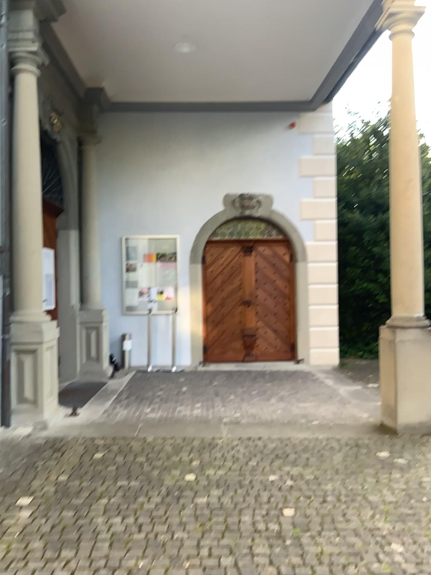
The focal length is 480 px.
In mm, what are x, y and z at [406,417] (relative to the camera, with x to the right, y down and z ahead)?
(1692, 1204, 4234)

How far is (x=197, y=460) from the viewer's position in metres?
3.93

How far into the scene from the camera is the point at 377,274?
4742mm

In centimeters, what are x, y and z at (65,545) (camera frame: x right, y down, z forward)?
(-80, 141, 257)

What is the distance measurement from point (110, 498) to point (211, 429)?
1.74m

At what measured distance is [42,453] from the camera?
4.00 meters

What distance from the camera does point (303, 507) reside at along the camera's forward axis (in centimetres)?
308

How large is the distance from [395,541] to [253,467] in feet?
4.33

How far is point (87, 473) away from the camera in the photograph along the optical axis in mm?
3596

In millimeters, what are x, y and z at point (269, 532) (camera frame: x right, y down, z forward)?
(314, 1439, 2752)

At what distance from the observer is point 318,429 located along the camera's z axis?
4785 millimetres

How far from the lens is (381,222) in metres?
4.68

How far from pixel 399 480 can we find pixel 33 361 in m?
3.36

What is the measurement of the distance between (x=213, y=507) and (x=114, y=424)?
2.01m

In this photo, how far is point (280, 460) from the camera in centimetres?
396

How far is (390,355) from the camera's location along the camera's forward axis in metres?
4.17
